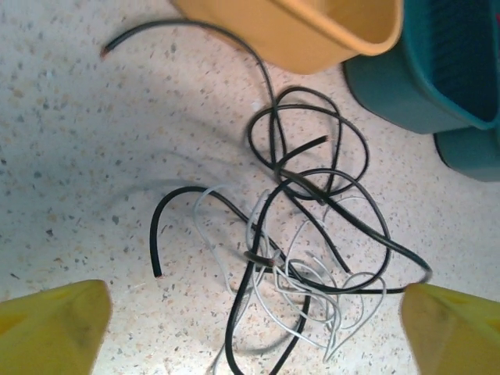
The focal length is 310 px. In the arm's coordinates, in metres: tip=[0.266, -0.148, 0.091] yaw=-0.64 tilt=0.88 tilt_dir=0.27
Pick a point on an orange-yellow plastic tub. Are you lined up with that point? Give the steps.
Orange-yellow plastic tub: at (305, 37)
Where the gripper would land, going straight down: (162, 275)
Error right in the picture ≈ 0.056 m
Error up in the picture ≈ 0.132 m
Picture right, in the arm's axes = (cos(yaw), sin(yaw)) = (cos(-0.64), sin(-0.64)) = (0.802, -0.597)
Picture up, in the arm's axes = (-sin(yaw), cos(yaw)) = (0.597, 0.802)
Move = error right × picture right + error up × picture up = 0.056 × (0.802, -0.597) + 0.132 × (0.597, 0.802) = (0.124, 0.072) m
Goal = tip + move = (0.266, -0.148) + (0.124, 0.072) = (0.390, -0.076) m
Distance to move = √(0.124² + 0.072²) = 0.143 m
Lined up (within 0.02 m)? 0.143 ≥ 0.02, so no
